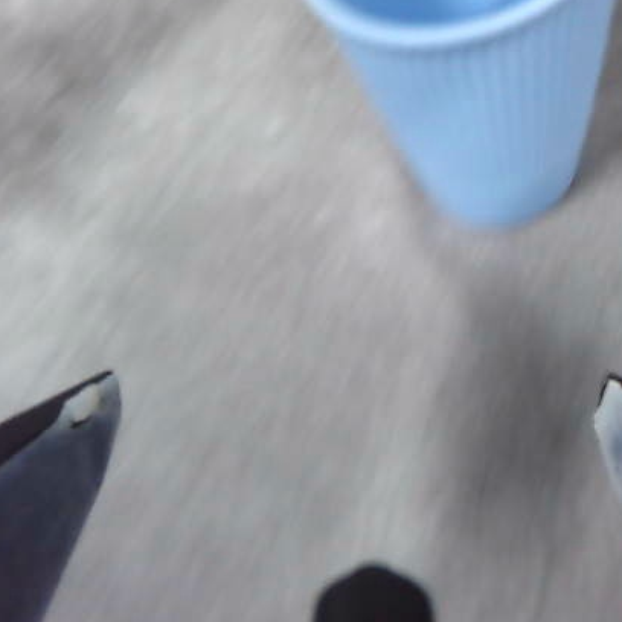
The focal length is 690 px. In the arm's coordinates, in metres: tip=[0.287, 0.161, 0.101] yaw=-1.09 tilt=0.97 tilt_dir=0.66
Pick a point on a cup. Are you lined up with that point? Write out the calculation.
Cup: pixel (473, 63)
Where the gripper would land if lowered straight down: (429, 503)
Error right in the picture ≈ 0.028 m
Error up in the picture ≈ 0.071 m
Picture right, in the arm's axes = (cos(yaw), sin(yaw)) = (cos(-1.09), sin(-1.09)) = (0.462, -0.887)
Picture up, in the arm's axes = (-sin(yaw), cos(yaw)) = (0.887, 0.462)
Move = error right × picture right + error up × picture up = 0.028 × (0.462, -0.887) + 0.071 × (0.887, 0.462) = (0.076, 0.008) m
Goal = tip + move = (0.287, 0.161) + (0.076, 0.008) = (0.363, 0.169) m
Length of the move = √(0.076² + 0.008²) = 0.076 m
Lined up (within 0.02 m)? 0.076 ≥ 0.02, so no
